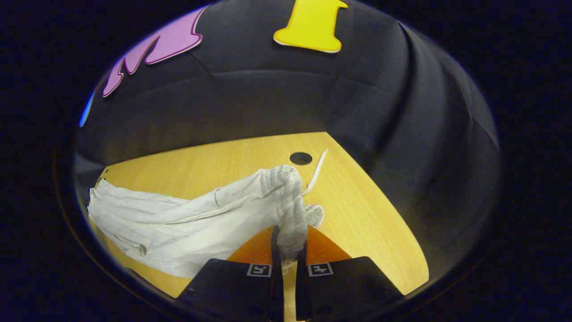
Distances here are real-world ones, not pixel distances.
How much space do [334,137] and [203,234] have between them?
0.506m

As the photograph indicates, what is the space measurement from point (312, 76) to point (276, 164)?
0.282 m

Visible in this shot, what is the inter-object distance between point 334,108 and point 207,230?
48.8 centimetres

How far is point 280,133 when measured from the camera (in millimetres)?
464

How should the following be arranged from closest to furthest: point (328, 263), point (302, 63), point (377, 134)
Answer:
point (328, 263) < point (302, 63) < point (377, 134)

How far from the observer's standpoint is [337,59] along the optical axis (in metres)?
0.265

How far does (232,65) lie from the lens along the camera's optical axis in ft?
0.765

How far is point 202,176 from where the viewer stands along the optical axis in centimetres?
31.4

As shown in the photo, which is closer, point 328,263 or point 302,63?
point 328,263

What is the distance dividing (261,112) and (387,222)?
433 millimetres

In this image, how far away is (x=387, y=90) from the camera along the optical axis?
1.124 feet

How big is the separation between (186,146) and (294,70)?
420mm

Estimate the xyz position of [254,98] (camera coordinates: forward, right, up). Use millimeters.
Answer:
(336, -85, 197)

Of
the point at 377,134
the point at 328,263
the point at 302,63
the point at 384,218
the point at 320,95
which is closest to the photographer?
the point at 328,263

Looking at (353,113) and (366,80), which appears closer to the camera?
(366,80)

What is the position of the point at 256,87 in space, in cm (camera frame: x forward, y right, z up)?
(30.9, -7.5, 21.9)

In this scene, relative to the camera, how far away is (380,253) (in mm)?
152

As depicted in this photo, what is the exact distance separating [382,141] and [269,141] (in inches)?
16.65

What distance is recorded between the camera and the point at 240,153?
1.279ft

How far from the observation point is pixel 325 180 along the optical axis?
0.301m

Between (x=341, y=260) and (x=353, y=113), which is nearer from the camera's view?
(x=341, y=260)

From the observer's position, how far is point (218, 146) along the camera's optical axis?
42.3 cm

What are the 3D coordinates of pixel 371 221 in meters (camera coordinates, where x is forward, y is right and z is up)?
(0.208, 0.154, -0.116)
